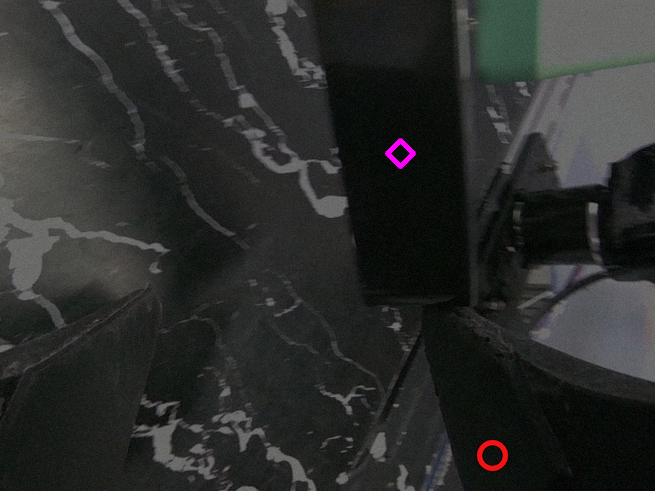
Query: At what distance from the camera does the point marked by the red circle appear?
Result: 0.099 metres
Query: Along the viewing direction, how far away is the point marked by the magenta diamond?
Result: 0.105 metres
